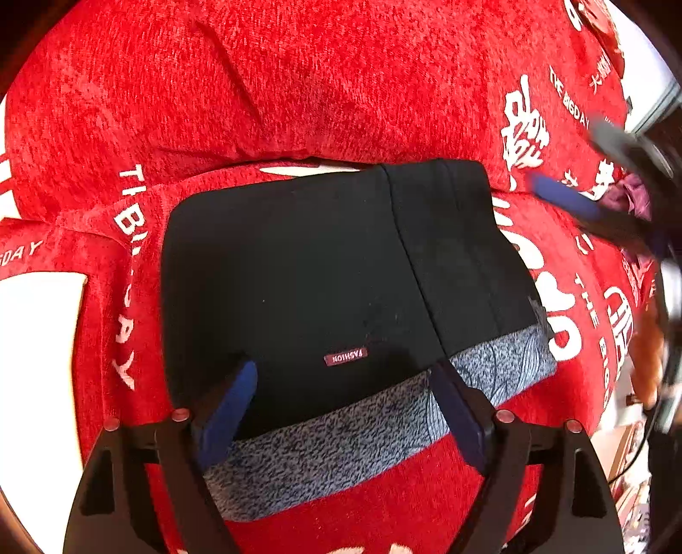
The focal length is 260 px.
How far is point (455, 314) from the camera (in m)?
0.146
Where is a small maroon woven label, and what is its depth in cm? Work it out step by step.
Location: (361, 353)
Edges: (325, 361), (367, 352)
Size in pixels = sqrt((367 - 325)^2 + (361 - 352)^2) = 43 px
Real size ≈ 2.1 cm
Distance from the camera = focal length * real size / size in pixels = 260 * 2.1 / 43 = 12.7 cm
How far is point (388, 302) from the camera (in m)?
0.142
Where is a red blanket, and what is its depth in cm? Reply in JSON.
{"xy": [327, 93], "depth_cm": 19.0}
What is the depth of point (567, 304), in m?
0.273
